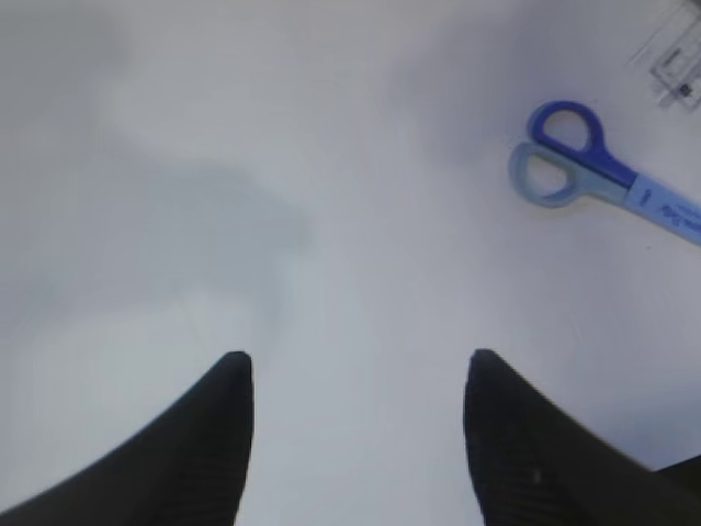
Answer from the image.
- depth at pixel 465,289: 264 millimetres
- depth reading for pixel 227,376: 104 millimetres
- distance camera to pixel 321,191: 256 millimetres
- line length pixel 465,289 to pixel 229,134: 135 millimetres
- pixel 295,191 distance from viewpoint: 256 millimetres
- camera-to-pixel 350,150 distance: 256 millimetres
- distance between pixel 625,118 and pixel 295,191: 164 millimetres
